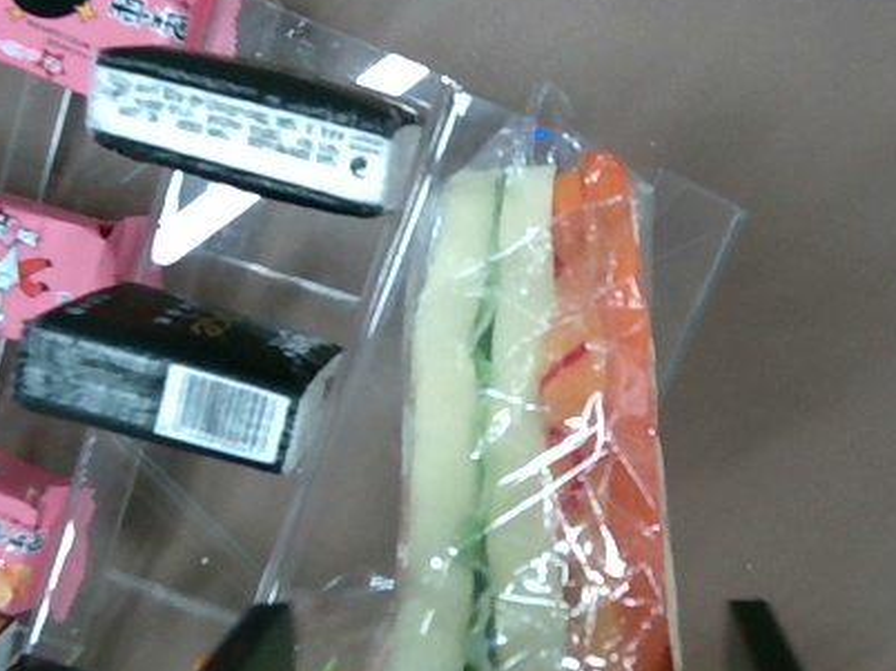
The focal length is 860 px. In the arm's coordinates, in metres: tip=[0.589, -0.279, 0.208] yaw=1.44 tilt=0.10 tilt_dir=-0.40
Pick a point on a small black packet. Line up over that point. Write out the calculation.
Small black packet: at (132, 357)
Spot straight below the gripper: (517, 619)
Gap right in the image ≈ -0.107 m
Gap up in the image ≈ 0.030 m
Image right, in the arm's axes = (cos(yaw), sin(yaw)) = (cos(1.44), sin(1.44)) = (0.130, 0.991)
Image up, in the arm's axes = (-sin(yaw), cos(yaw)) = (-0.991, 0.130)
Move = gap right × image right + gap up × image up = -0.107 × (0.130, 0.991) + 0.030 × (-0.991, 0.130) = (-0.044, -0.102) m
Target = tip + move = (0.589, -0.279) + (-0.044, -0.102) = (0.545, -0.381) m
Length of the move = √((-0.044)² + (-0.102)²) = 0.111 m
Lined up before the move (within 0.02 m)? 0.111 ≥ 0.02, so no
